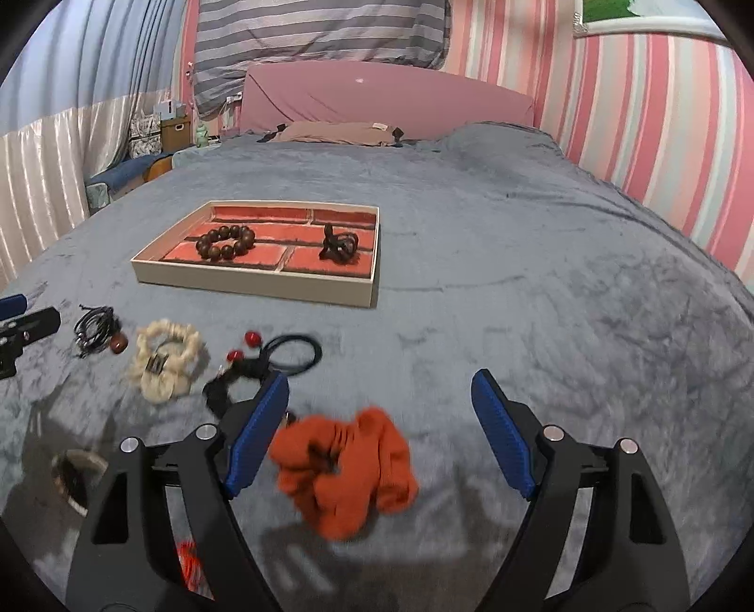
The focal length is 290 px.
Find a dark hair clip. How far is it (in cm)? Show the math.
Pixel: (338, 245)
Endpoints: (335, 261), (342, 233)
Apparent size = sqrt((342 - 335)^2 + (261 - 233)^2) = 29 px
True size ≈ 3.9 cm
Depth = focal length * true size / apparent size = 290 * 3.9 / 29 = 39.0 cm
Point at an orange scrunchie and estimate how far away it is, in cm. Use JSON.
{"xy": [344, 476], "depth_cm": 12.5}
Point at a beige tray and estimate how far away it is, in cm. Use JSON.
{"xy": [255, 281], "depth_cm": 29.5}
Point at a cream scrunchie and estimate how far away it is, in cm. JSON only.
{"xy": [165, 360], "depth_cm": 19.6}
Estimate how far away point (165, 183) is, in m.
0.696
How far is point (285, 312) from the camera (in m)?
0.293
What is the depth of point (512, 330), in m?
0.297
